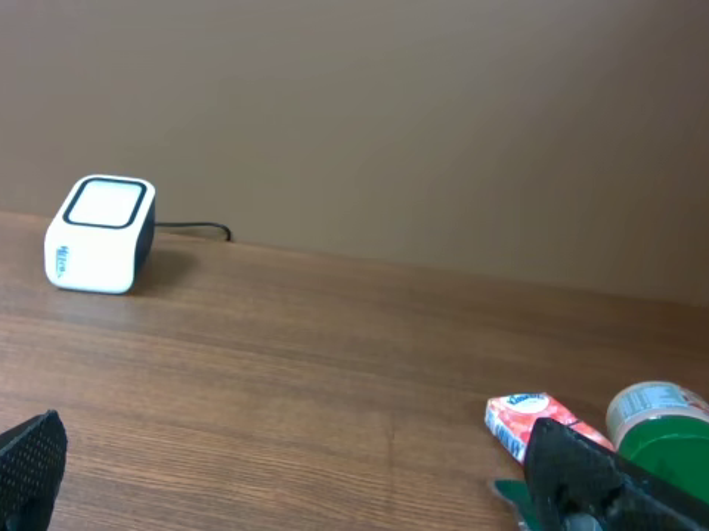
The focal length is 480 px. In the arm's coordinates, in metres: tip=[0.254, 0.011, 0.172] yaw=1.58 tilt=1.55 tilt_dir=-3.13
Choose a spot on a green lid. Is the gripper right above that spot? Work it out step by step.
Green lid: at (678, 447)
Going straight down, the gripper lands: below the picture
Error right in the picture ≈ 0.251 m
Error up in the picture ≈ 0.146 m
Picture right, in the arm's axes = (cos(yaw), sin(yaw)) = (cos(1.58), sin(1.58)) = (-0.009, 1.000)
Picture up, in the arm's axes = (-sin(yaw), cos(yaw)) = (-1.000, -0.009)
Move = error right × picture right + error up × picture up = 0.251 × (-0.009, 1.000) + 0.146 × (-1.000, -0.009) = (-0.148, 0.250) m
Goal = tip + move = (0.254, 0.011) + (-0.148, 0.250) = (0.106, 0.261) m
Distance to move = √((-0.148)² + 0.250²) = 0.291 m
Lined up (within 0.02 m)? 0.291 ≥ 0.02, so no
